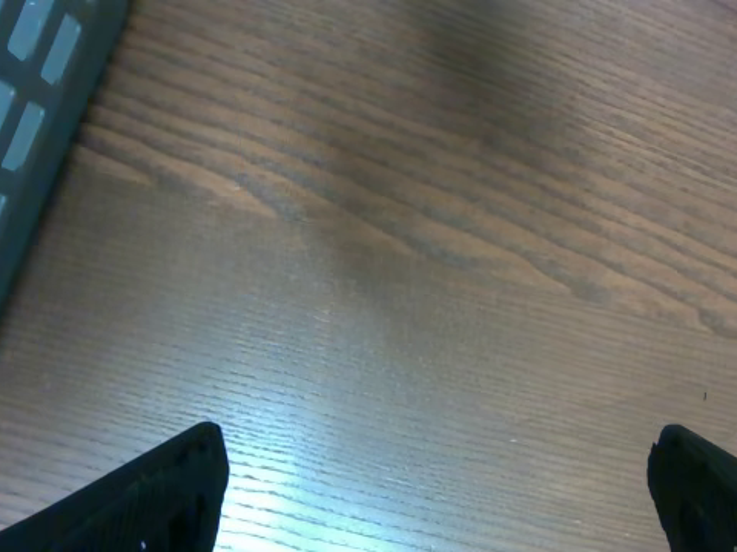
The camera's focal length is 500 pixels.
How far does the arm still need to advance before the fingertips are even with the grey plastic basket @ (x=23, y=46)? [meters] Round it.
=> Around 0.11 m forward.
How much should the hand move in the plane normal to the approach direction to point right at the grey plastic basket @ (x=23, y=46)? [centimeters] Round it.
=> To center the grey plastic basket @ (x=23, y=46) on the tool axis, the gripper moves 14 cm to the left and 7 cm up.
